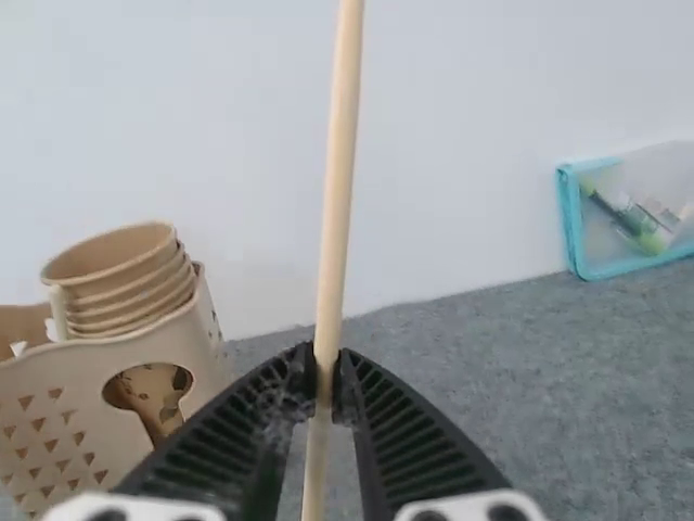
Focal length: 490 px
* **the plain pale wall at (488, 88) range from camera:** 18.6 in
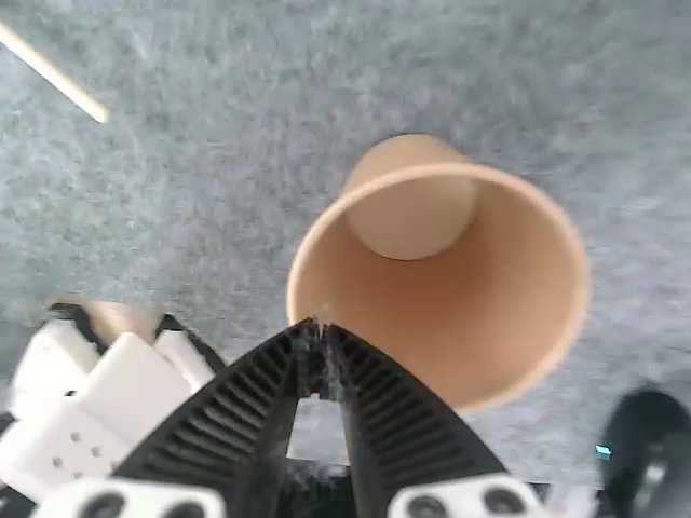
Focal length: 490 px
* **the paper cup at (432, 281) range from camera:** 7.8 in
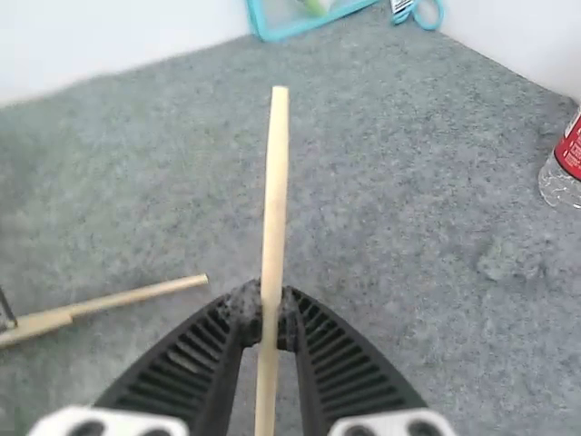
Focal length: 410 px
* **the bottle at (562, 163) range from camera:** 12.2 in
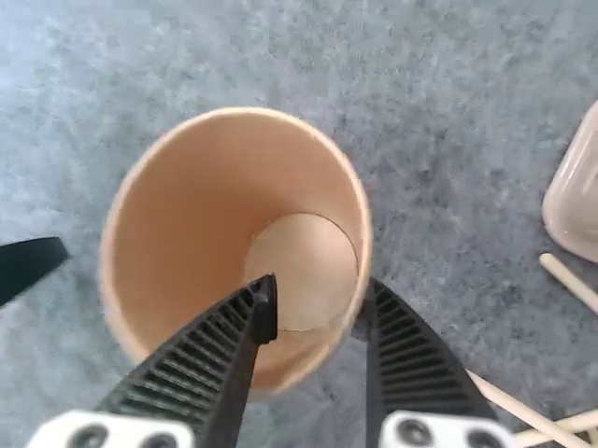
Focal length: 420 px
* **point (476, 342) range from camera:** 7.0 in
